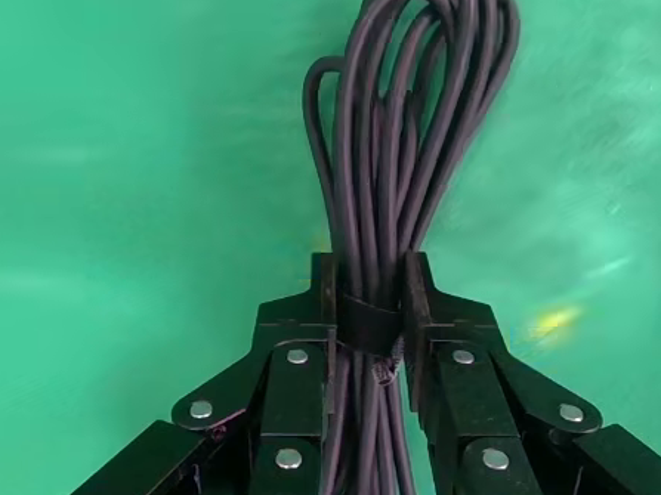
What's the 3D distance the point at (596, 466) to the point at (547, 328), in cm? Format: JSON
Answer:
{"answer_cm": 9.4}
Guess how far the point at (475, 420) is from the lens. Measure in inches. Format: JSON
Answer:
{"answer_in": 4.0}
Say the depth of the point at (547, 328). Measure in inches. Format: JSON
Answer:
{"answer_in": 7.3}
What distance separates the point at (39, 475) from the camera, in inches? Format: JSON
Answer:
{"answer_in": 8.4}
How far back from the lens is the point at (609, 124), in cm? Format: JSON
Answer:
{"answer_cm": 17.4}
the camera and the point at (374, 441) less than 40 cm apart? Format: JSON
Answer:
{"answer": true}
